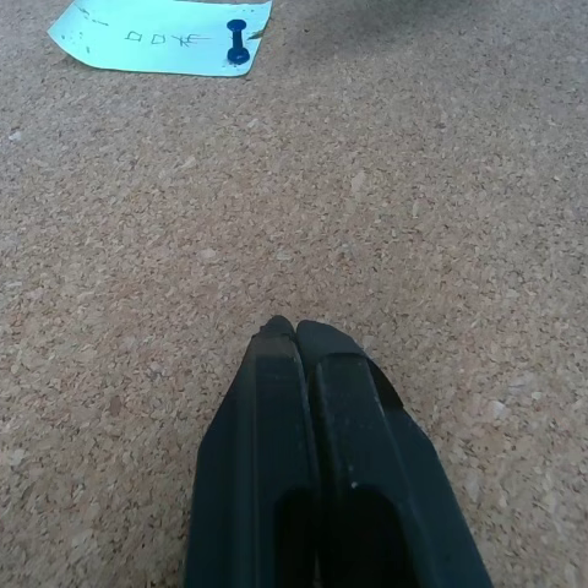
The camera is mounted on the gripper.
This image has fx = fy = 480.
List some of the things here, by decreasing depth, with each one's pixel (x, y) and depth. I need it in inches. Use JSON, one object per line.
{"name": "cyan paper note", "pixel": [140, 36], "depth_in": 7.2}
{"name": "blue push pin", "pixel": [238, 54], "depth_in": 6.7}

